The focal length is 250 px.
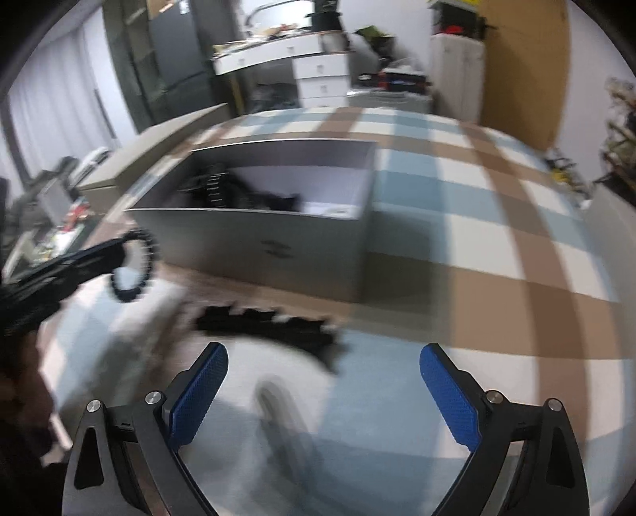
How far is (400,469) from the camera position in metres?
0.09

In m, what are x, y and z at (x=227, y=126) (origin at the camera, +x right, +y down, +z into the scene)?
(-0.220, -0.336, 0.444)

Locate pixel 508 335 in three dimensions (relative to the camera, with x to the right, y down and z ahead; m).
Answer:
(0.117, 0.039, 0.122)

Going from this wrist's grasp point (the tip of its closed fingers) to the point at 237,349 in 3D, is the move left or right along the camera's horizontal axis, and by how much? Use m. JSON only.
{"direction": "left", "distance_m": 0.054}

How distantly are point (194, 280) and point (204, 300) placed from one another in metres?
0.03

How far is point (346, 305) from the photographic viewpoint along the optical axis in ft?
0.49

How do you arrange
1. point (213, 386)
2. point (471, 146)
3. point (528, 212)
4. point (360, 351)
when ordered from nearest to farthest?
1. point (213, 386)
2. point (360, 351)
3. point (528, 212)
4. point (471, 146)

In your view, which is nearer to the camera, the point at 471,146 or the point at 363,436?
the point at 363,436

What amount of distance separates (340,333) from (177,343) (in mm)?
111

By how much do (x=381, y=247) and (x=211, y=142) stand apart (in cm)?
41.9

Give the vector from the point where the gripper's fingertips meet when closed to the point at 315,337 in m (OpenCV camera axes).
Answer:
(-0.007, 0.000, 0.009)

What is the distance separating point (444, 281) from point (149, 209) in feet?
0.69

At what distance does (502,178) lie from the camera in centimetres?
23.6

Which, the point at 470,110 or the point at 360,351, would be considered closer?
the point at 360,351

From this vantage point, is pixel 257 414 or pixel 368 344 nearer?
pixel 257 414

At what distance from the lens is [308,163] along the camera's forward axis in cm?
18.5

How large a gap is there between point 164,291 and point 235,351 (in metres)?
0.09

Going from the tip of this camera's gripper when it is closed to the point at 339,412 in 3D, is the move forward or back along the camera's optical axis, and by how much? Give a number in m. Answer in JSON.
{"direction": "back", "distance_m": 0.018}

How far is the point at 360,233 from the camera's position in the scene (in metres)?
0.12

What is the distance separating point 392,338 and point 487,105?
7.060 ft

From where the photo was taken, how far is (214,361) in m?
0.09

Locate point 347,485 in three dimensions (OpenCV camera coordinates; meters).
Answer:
(0.010, 0.102, 0.086)

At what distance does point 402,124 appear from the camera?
356 millimetres

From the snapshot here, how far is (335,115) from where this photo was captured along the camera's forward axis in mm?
407

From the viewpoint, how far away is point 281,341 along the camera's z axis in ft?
0.46

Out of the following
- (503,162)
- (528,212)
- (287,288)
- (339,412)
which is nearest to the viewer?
(339,412)

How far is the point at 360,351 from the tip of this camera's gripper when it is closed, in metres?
0.02
